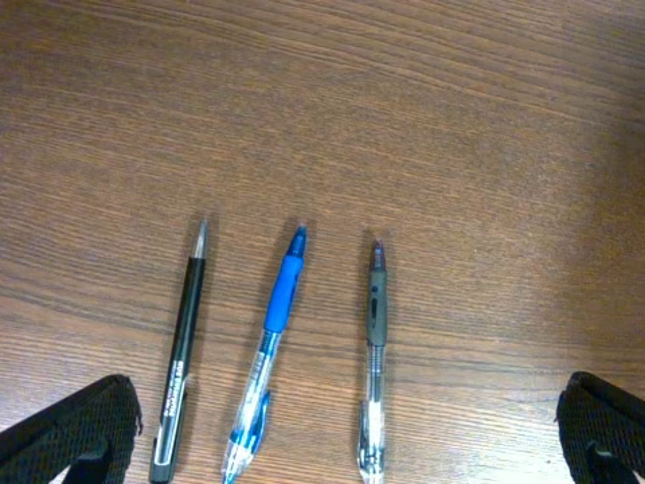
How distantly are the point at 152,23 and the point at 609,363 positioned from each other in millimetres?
323

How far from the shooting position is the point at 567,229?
0.802ft

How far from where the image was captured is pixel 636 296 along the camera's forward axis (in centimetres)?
24.4

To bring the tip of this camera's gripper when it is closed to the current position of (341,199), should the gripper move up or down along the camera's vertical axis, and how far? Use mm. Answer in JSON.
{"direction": "up", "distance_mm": 57}

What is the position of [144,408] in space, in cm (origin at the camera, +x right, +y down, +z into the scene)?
(-9.3, 8.8, 23.6)

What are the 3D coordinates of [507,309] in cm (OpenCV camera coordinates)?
(10.6, 3.9, 24.2)

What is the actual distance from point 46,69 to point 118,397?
22.1 cm

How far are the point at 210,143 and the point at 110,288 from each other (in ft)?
0.306

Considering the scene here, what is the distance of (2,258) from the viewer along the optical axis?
238 millimetres

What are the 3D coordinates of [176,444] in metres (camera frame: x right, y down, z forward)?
(-0.075, 0.104, 0.230)

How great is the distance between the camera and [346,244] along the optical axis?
0.792 feet

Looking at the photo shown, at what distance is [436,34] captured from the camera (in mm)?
247

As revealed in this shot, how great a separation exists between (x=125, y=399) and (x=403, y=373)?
174mm

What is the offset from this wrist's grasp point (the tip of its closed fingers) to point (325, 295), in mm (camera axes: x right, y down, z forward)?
(-4, -5, 145)

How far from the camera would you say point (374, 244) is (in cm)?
24.0

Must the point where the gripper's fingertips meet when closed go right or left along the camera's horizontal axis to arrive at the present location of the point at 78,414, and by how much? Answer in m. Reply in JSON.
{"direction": "left", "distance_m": 0.049}

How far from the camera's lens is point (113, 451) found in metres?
0.089

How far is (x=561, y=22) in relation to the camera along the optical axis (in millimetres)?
249

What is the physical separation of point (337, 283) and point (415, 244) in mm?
49

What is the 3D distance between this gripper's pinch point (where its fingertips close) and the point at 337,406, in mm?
154

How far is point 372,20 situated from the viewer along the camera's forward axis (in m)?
0.247

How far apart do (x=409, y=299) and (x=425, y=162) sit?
0.256ft
